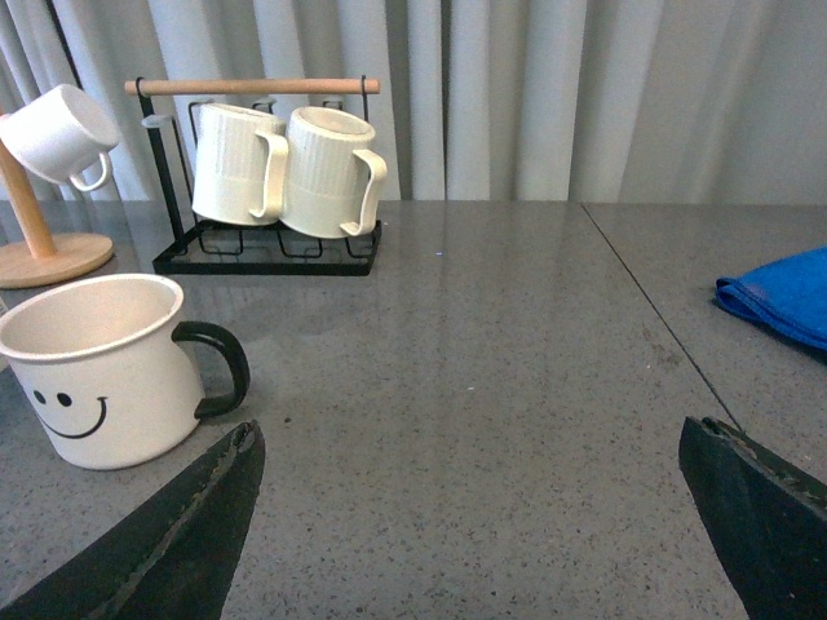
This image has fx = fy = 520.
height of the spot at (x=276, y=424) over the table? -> 0.0 centimetres
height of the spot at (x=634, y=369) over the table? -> 0.0 centimetres
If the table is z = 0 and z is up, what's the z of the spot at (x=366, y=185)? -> 9.0 centimetres
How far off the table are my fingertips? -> 15.0 centimetres
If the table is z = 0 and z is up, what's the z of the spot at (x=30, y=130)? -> 13.6 centimetres
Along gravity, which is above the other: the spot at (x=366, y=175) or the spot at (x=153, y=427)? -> the spot at (x=366, y=175)
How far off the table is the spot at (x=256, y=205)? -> 7.6 centimetres
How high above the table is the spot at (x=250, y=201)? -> 8.0 centimetres
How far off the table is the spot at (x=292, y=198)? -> 8.3 centimetres
